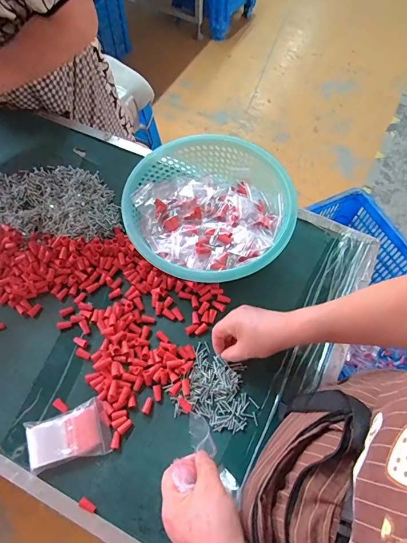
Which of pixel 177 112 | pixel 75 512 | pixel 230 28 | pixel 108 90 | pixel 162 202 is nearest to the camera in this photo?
pixel 75 512

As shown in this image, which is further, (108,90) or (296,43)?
(296,43)

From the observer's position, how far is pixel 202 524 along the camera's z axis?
0.33 m

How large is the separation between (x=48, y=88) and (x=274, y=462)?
814mm

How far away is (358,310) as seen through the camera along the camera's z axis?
419mm

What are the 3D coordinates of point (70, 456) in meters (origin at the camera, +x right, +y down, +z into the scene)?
(-0.183, 0.254, 0.491)

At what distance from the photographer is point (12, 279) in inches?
23.92

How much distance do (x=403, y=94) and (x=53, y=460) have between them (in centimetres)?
238.7

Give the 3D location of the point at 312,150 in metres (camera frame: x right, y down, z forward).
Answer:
(0.542, -0.602, 1.779)

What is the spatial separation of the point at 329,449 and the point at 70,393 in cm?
38.2

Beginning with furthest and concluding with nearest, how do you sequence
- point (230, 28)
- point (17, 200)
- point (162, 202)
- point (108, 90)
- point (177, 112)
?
point (230, 28) → point (177, 112) → point (108, 90) → point (17, 200) → point (162, 202)

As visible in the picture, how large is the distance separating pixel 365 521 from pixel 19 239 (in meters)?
0.63

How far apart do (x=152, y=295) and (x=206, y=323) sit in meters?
0.10

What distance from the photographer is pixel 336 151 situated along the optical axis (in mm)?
1794

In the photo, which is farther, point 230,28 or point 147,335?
point 230,28

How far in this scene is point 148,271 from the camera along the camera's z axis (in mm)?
620

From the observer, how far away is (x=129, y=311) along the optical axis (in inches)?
23.01

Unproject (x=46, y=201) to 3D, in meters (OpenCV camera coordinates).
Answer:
(-0.301, -0.134, 0.685)

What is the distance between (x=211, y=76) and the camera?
6.262 ft

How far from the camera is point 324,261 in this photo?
64.2 centimetres

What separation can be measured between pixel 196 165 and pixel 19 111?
1.479ft

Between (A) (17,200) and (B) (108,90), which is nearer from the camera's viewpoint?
(A) (17,200)

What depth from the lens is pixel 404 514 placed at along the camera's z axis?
184 mm
